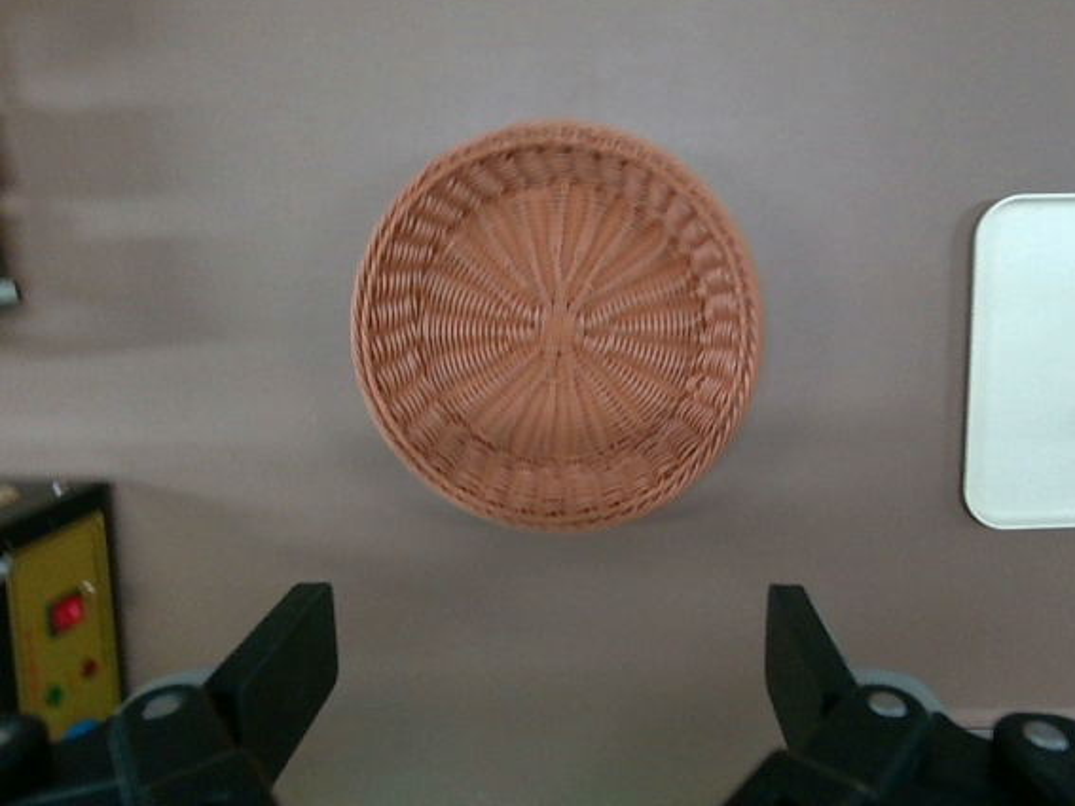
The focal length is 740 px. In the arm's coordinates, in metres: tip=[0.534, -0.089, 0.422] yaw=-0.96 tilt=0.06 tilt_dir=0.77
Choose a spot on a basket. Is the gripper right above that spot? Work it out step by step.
Basket: at (556, 323)
Where the gripper would land: (598, 374)
Gap right in the picture ≈ -0.032 m
Gap up in the picture ≈ 0.040 m
Picture right, in the arm's axes = (cos(yaw), sin(yaw)) = (cos(-0.96), sin(-0.96)) = (0.574, -0.819)
Picture up, in the arm's axes = (-sin(yaw), cos(yaw)) = (0.819, 0.574)
Move = gap right × picture right + gap up × picture up = -0.032 × (0.574, -0.819) + 0.040 × (0.819, 0.574) = (0.014, 0.049) m
Goal = tip + move = (0.534, -0.089) + (0.014, 0.049) = (0.548, -0.040) m
Length of the move = √(0.014² + 0.049²) = 0.051 m
Lined up (within 0.02 m)? 0.051 ≥ 0.02, so no
